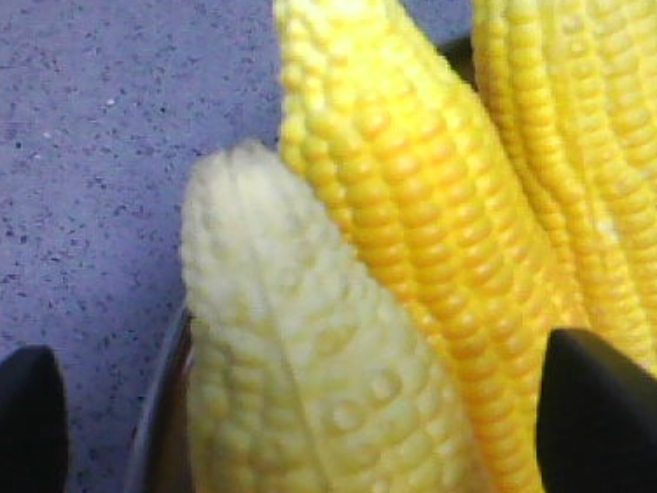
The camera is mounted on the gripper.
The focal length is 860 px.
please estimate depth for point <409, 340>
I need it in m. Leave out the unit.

0.127

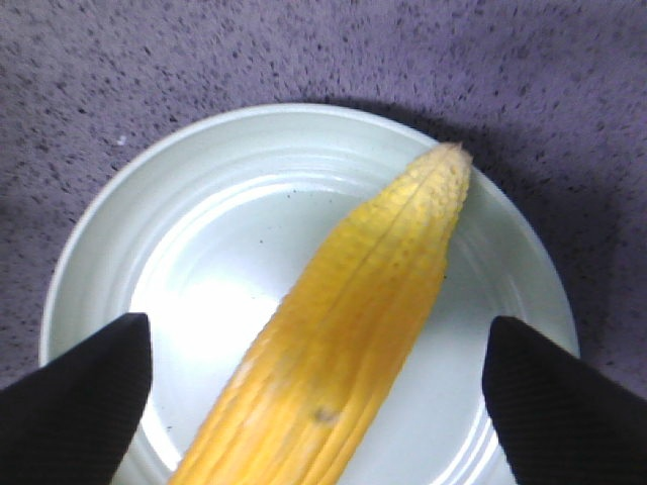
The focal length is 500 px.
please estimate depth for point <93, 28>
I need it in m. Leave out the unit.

0.217

